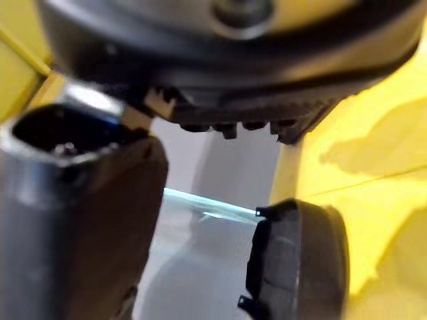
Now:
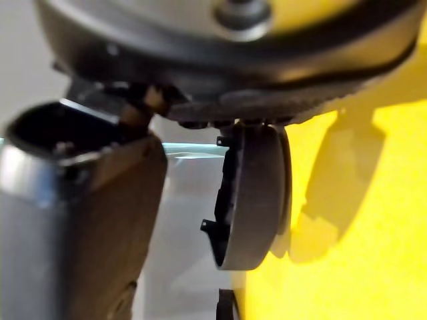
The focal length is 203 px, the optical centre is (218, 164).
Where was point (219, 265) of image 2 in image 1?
out of view
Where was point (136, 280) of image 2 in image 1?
on the gripper
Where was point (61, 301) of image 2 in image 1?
on the gripper
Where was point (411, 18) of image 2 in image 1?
on the gripper
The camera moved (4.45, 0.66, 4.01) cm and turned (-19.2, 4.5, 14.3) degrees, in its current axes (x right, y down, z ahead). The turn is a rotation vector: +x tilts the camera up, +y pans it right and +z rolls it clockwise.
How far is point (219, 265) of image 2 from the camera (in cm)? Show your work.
Match in image 1: out of view, so can't triangulate
Depth ~ 18.7 cm
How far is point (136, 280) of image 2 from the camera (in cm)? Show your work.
Match in image 1: it moves with the camera, so can't triangulate
Depth ~ 8.2 cm
